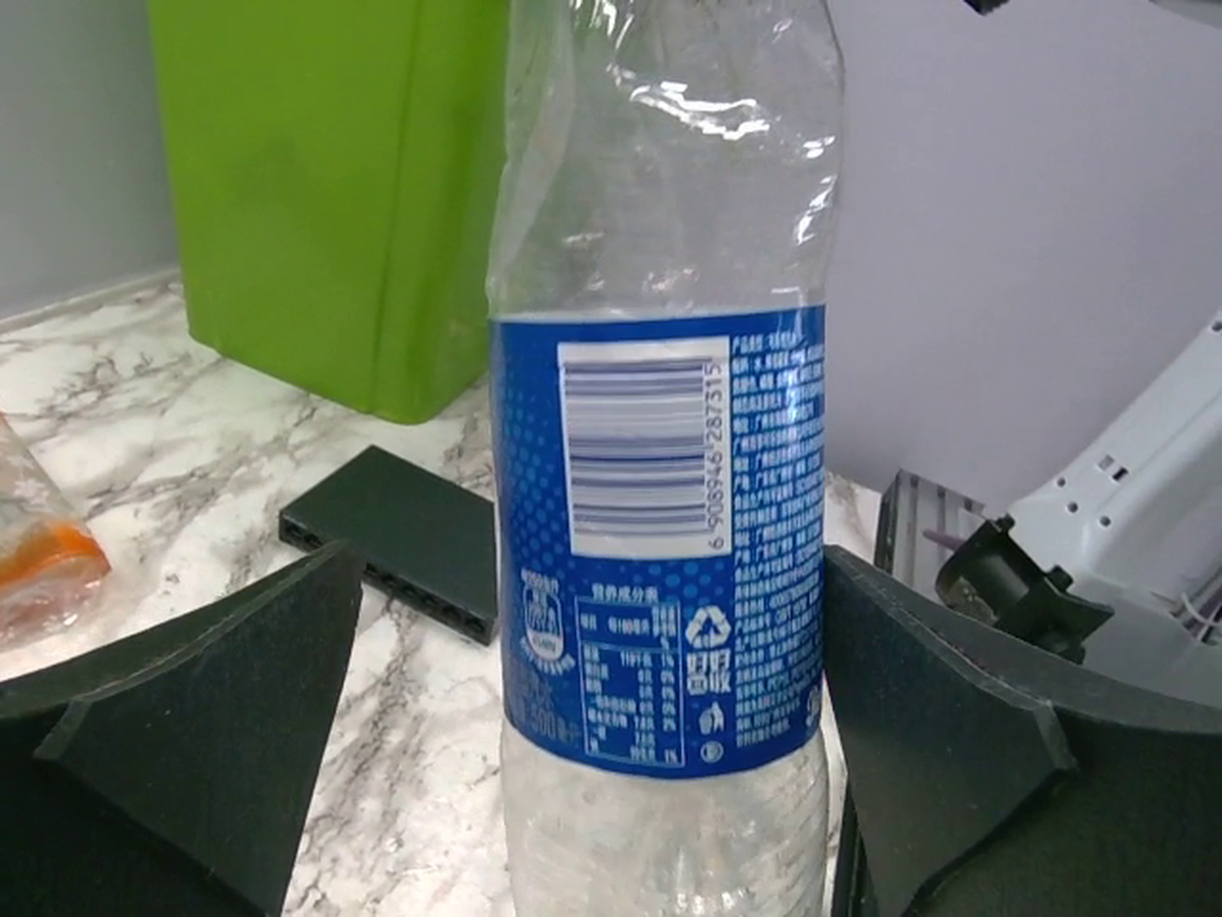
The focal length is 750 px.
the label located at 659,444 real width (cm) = 5.3
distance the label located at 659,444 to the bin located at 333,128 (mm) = 489
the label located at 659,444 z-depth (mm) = 109
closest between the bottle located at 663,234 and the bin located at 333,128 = bottle
